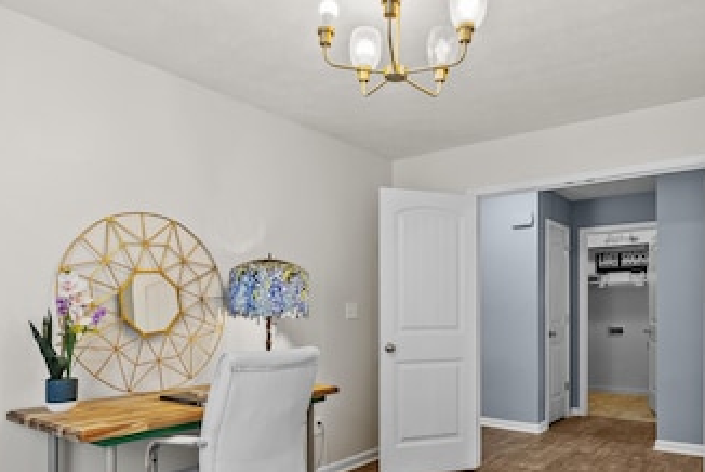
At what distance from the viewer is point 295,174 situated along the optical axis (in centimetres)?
377

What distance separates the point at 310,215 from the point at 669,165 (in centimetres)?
225

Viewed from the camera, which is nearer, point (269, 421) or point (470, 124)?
point (269, 421)

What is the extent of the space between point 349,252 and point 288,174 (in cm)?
75

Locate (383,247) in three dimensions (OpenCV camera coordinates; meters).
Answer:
(0.22, 0.10, 3.86)

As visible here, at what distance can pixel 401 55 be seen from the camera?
284cm

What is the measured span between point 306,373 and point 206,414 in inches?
16.3

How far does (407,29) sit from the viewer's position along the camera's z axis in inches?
102

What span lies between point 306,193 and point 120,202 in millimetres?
1336

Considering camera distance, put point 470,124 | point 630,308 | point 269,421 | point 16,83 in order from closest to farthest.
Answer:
1. point 269,421
2. point 16,83
3. point 470,124
4. point 630,308

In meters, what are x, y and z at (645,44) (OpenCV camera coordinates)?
(1.37, -0.87, 2.72)

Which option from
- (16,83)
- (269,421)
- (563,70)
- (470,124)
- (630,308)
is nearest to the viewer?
(269,421)

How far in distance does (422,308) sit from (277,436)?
1.90m

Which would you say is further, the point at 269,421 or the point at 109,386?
the point at 109,386

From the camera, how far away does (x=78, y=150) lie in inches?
104

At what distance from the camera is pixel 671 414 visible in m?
4.39

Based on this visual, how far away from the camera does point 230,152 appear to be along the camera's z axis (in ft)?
11.0

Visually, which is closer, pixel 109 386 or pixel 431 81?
pixel 109 386

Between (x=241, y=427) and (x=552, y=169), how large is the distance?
112 inches

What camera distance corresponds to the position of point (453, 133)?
406 centimetres

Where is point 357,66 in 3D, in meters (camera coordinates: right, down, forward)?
(0.02, -0.61, 2.19)

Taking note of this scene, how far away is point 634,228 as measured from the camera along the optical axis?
5.96m

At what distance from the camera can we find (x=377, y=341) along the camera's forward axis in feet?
14.0
